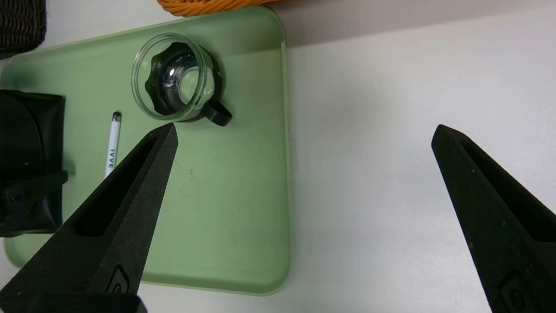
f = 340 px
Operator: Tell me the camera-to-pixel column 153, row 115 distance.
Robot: ~29.6 centimetres
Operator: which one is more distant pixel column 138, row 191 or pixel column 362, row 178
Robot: pixel column 362, row 178
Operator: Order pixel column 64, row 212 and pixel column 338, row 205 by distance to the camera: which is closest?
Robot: pixel column 338, row 205
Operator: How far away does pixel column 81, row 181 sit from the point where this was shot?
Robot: ~38.7 centimetres
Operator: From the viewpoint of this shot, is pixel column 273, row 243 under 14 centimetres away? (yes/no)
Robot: no
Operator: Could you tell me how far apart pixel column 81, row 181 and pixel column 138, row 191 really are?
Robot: ~36.1 centimetres
